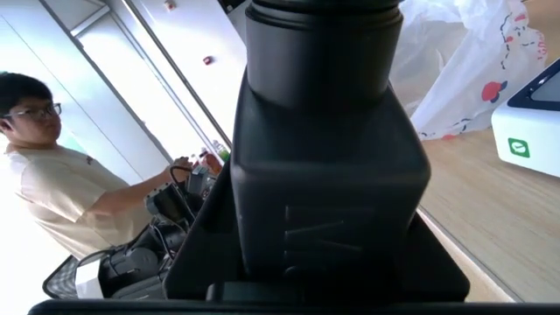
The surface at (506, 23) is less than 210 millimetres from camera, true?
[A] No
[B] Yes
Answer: A
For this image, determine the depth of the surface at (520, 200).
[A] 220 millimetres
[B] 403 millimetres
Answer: A
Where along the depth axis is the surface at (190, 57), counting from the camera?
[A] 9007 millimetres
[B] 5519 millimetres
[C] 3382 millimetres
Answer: C
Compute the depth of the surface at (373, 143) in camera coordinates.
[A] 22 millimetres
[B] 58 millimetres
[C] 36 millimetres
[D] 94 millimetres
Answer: B
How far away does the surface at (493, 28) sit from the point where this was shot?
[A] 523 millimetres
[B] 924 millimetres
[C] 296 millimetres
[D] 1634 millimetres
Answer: C
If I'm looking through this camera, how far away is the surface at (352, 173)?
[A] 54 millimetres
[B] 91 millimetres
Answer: A
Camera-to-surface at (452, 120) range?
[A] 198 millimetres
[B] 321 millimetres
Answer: B
